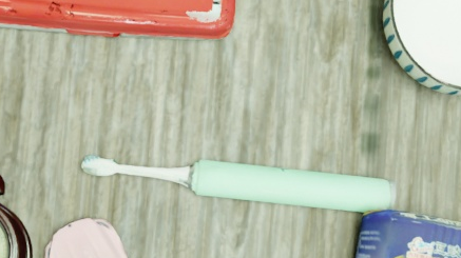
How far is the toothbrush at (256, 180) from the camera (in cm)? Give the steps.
Opposite edges: (80, 165), (395, 198)
Real size across the view ≈ 22.4 cm
Apparent size = √((395 - 80)² + (198 - 165)²) = 317 px
Focal length ≈ 970 px
Depth = focal length × real size / apparent size = 970 × 22.4 / 317 = 68.5 cm
